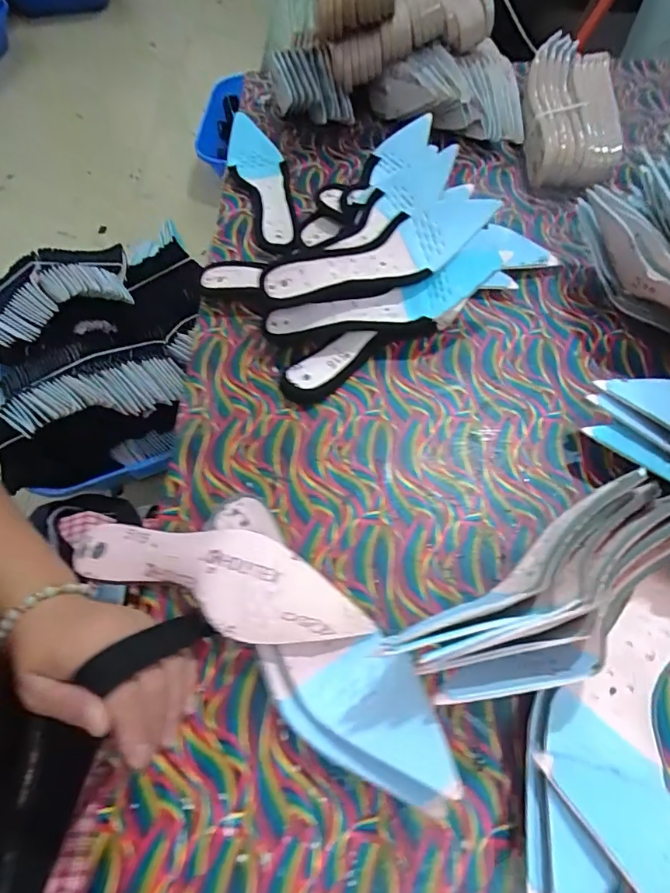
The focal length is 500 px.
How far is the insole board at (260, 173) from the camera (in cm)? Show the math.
Opposite edges: (235, 114), (289, 246)
Actual size ~ 17.8 cm
Apparent size = sqrt((289 - 235)**2 + (246 - 114)**2) = 143 px
Distance from the camera = focal length * actual size / apparent size = 500 * 17.8 / 143 = 62.2 cm
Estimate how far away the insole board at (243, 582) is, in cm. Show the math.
Opposite edges: (98, 525), (363, 636)
Actual size ~ 20.9 cm
Apparent size = sqrt((363 - 98)**2 + (636 - 525)**2) = 287 px
Distance from the camera = focal length * actual size / apparent size = 500 * 20.9 / 287 = 36.4 cm
